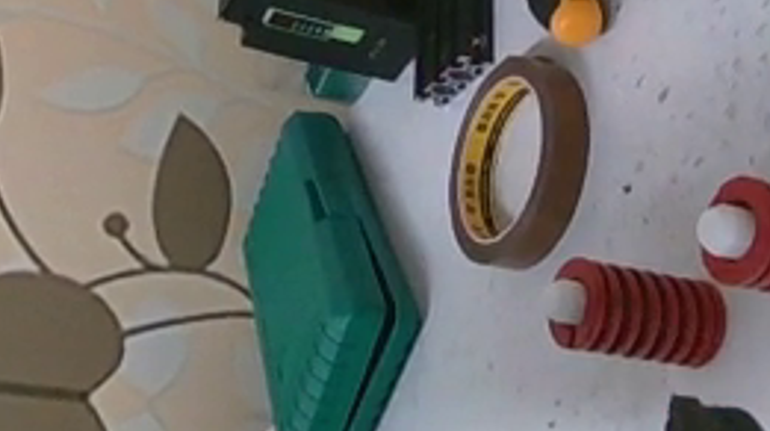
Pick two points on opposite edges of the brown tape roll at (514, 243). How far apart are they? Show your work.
Physical size ≈ 9.5 cm
Edges: (495, 264), (546, 61)
Size in pixels = √((546 − 495)² + (264 − 61)²) = 209 px
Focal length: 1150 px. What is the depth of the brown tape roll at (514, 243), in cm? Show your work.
Distance from the camera = focal length × physical size / size in pixels = 1150 × 9.5 / 209 = 52.3 cm
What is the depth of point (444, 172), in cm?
62.9
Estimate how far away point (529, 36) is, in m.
0.577
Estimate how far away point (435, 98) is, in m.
0.647
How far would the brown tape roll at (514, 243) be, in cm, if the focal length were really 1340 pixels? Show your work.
Distance from the camera = focal length × physical size / size in pixels = 1340 × 9.5 / 209 = 60.9 cm
